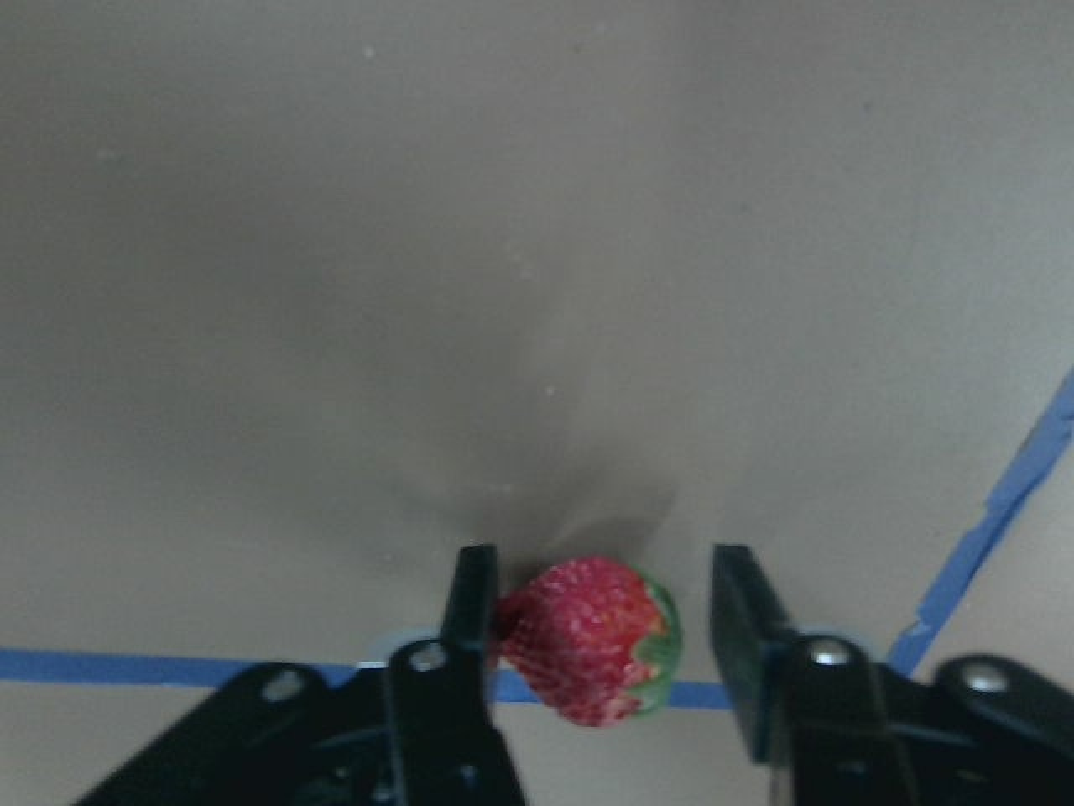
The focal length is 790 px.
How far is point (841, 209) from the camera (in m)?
0.126
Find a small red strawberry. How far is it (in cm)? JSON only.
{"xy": [591, 633], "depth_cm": 14.7}
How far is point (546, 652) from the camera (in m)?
0.150
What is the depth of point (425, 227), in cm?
12.2
